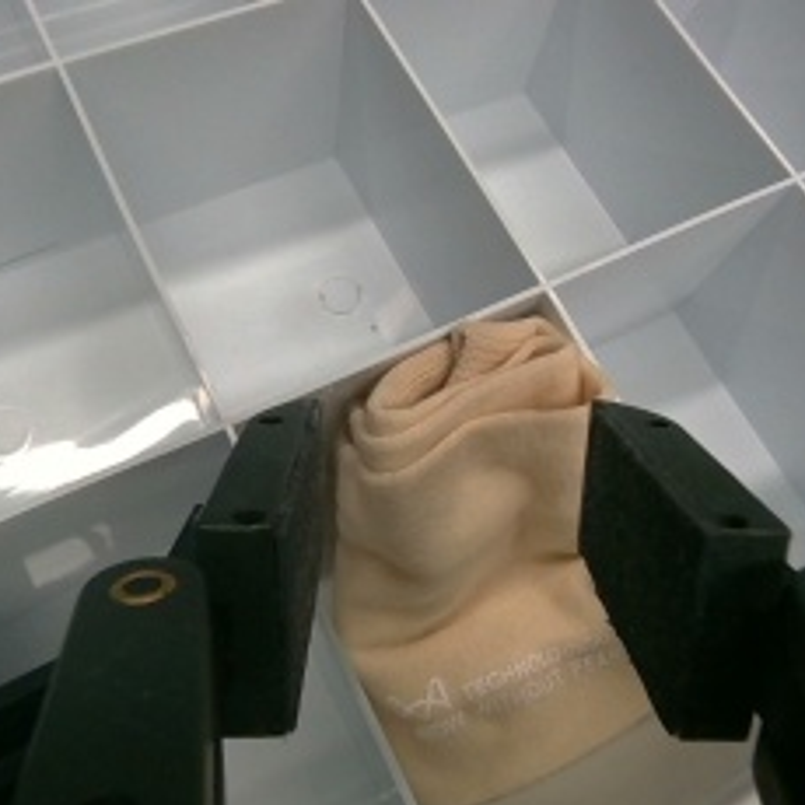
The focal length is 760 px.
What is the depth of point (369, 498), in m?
0.13
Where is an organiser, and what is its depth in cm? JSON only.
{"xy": [43, 229], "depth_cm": 17.8}
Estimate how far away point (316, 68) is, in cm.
17.2
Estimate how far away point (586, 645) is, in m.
0.14
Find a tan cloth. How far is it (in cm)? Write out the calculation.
Position in the image: (481, 642)
Edge pixels: (446, 346), (509, 789)
Size in pixels = √((509 − 446)² + (789 − 346)²) = 447 px
Physical size ≈ 7.9 cm
Distance from the camera = focal length × physical size / size in pixels = 760 × 7.9 / 447 = 13.4 cm
